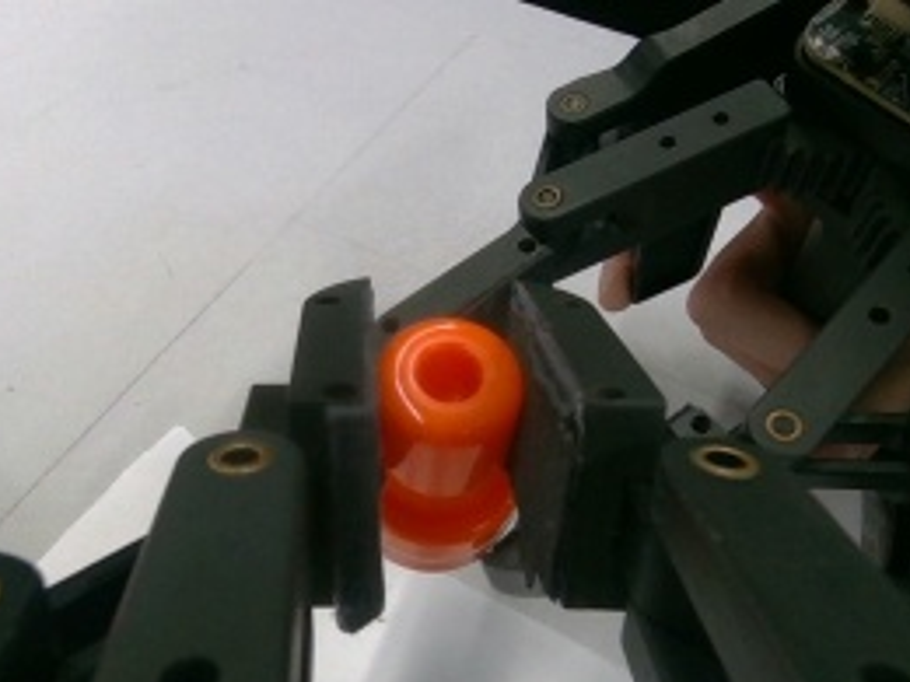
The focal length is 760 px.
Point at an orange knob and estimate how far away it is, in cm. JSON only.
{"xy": [446, 365], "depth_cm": 10.1}
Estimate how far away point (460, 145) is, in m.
0.31
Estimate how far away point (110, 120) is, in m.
0.28
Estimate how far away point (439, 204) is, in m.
0.28
